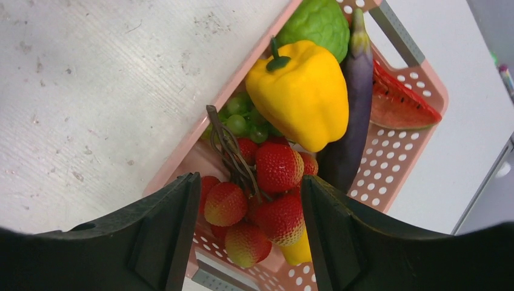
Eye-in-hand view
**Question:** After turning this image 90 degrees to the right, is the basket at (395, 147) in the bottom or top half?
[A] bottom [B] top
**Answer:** A

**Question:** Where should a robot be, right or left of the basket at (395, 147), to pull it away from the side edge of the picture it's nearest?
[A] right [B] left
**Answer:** B

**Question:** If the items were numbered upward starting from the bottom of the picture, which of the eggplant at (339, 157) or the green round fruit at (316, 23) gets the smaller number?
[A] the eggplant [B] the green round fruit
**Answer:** A

